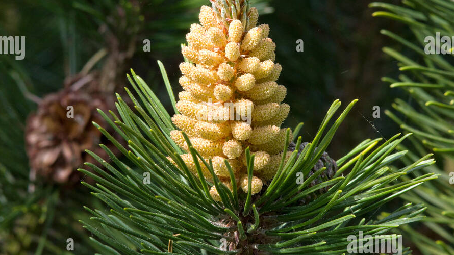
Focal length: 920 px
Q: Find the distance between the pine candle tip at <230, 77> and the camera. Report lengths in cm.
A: Somewhere near 24.1 cm.
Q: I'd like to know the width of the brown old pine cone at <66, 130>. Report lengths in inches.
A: Around 1.3 in across.
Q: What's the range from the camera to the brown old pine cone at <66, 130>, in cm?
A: That's 36.3 cm.
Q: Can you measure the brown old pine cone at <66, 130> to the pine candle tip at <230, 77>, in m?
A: It's about 0.138 m.
